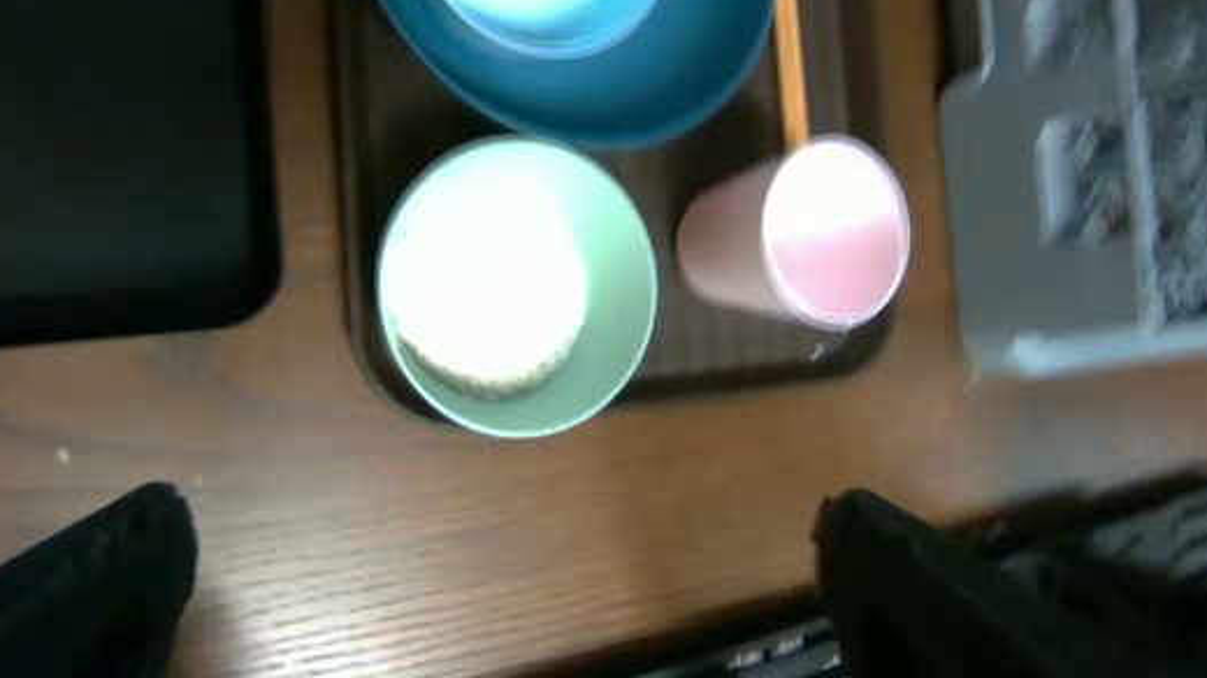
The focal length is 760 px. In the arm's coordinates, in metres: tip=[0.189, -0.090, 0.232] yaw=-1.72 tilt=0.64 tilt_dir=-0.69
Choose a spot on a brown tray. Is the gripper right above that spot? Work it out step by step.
Brown tray: pixel (718, 351)
Spot straight below the gripper: (298, 382)
Error right in the image: about 0.210 m
Error up in the image: about 0.012 m
Image right, in the arm's axes = (cos(yaw), sin(yaw)) = (cos(-1.72), sin(-1.72)) = (-0.149, -0.989)
Image up, in the arm's axes = (-sin(yaw), cos(yaw)) = (0.989, -0.149)
Move = error right * image right + error up * image up = 0.210 * (-0.149, -0.989) + 0.012 * (0.989, -0.149) = (-0.019, -0.209) m
Goal = tip + move = (0.189, -0.090) + (-0.019, -0.209) = (0.170, -0.299) m
Length of the move = sqrt((-0.019)^2 + (-0.209)^2) = 0.210 m
Lined up (within 0.02 m)? 0.210 >= 0.02, so no
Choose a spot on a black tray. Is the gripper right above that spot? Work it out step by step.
Black tray: pixel (17, 191)
Spot straight below the gripper: (298, 382)
Error right in the image: about -0.107 m
Error up in the image: about 0.074 m
Image right, in the arm's axes = (cos(yaw), sin(yaw)) = (cos(-1.72), sin(-1.72)) = (-0.149, -0.989)
Image up, in the arm's axes = (-sin(yaw), cos(yaw)) = (0.989, -0.149)
Move = error right * image right + error up * image up = -0.107 * (-0.149, -0.989) + 0.074 * (0.989, -0.149) = (0.089, 0.095) m
Goal = tip + move = (0.189, -0.090) + (0.089, 0.095) = (0.278, 0.005) m
Length of the move = sqrt(0.089^2 + 0.095^2) = 0.130 m
Lined up (within 0.02 m)? 0.130 >= 0.02, so no
